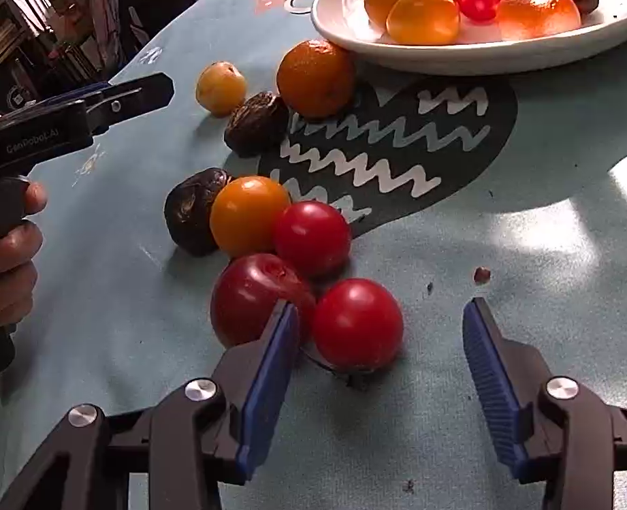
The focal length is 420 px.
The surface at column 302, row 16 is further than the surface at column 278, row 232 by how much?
17 cm
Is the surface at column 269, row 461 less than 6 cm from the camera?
no
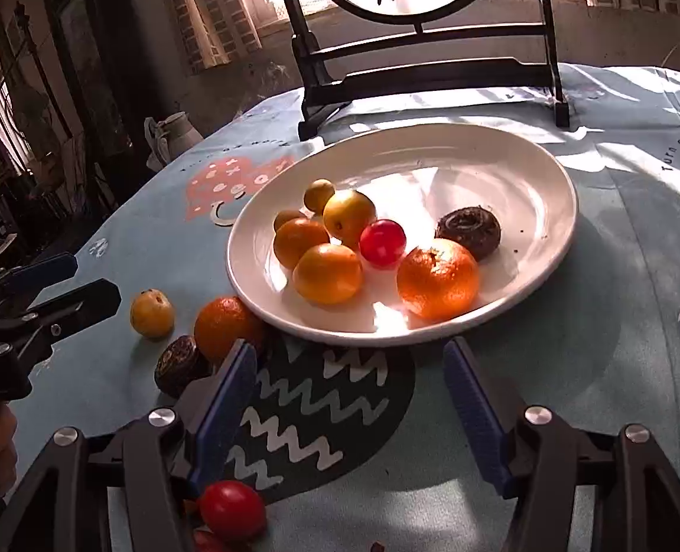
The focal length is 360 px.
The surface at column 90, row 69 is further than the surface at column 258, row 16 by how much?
18 cm
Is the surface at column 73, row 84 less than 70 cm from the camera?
no
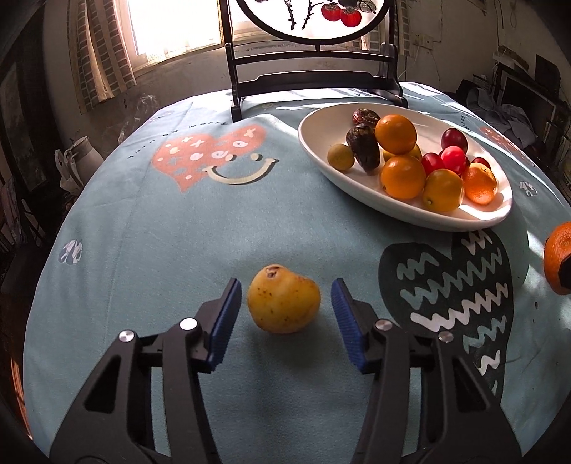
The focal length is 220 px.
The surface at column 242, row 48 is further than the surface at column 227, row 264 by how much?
59 cm
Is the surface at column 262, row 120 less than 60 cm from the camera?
yes
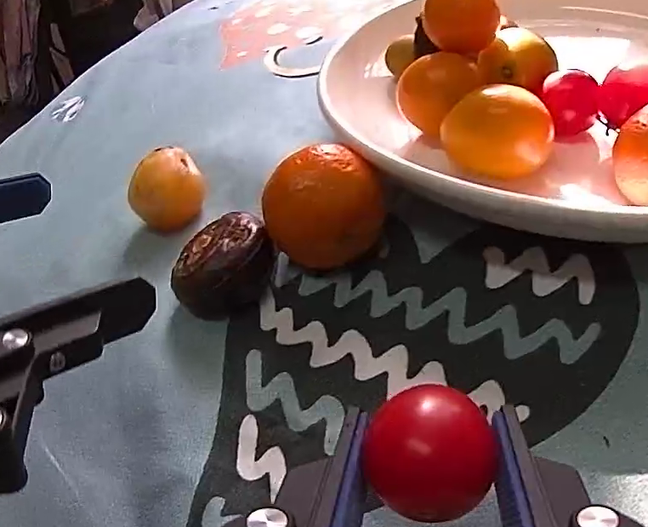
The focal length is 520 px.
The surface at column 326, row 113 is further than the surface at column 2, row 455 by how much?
12 cm
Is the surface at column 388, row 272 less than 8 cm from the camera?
no
